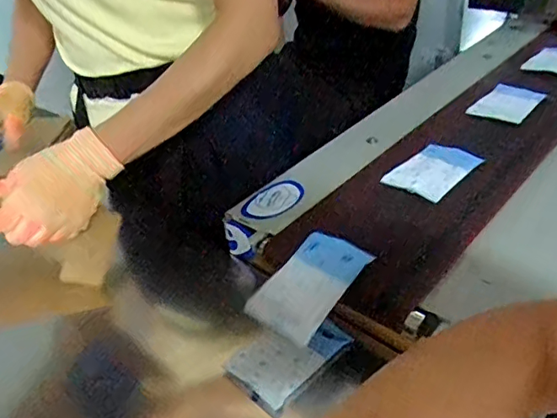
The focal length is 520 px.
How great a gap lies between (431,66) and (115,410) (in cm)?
113.7

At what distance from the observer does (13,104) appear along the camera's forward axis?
0.710 m

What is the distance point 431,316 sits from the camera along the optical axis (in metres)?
0.535

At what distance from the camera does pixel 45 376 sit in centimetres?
76.1

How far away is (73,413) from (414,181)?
604mm

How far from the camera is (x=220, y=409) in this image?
0.927 metres

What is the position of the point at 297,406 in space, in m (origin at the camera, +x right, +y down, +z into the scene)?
(0.023, 0.240, 0.629)

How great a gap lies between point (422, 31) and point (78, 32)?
1.001m

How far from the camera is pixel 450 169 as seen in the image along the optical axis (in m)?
0.729

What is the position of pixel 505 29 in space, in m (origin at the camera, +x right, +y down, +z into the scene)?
(0.502, -0.396, 1.146)

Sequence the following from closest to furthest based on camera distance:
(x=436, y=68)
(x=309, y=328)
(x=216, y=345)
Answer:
(x=309, y=328) → (x=216, y=345) → (x=436, y=68)

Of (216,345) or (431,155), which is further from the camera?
(216,345)

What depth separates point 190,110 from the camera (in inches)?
26.29

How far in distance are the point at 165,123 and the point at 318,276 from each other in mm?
283

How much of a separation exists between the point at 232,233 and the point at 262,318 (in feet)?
0.654

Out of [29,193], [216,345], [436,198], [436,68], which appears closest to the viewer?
[29,193]

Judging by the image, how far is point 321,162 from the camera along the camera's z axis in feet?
2.933

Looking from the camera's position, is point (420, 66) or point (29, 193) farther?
point (420, 66)

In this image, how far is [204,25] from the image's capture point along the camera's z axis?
1.963 ft

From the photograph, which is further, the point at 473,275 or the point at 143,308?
the point at 143,308

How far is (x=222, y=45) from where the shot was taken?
24.35 inches

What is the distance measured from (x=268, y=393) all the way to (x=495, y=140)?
2.195 feet

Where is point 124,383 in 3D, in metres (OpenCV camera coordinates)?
(-0.233, 0.264, 0.782)
